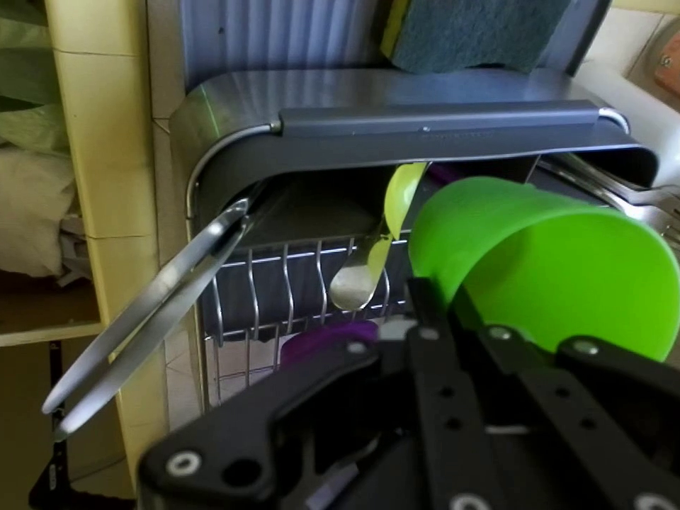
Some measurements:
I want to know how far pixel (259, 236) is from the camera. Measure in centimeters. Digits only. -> 28.7
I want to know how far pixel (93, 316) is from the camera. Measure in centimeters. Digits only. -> 66.6
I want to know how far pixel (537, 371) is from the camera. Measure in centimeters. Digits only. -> 10.4
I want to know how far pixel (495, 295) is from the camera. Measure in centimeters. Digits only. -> 22.3
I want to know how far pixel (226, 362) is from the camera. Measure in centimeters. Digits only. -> 53.3
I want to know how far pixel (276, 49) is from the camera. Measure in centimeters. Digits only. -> 32.4
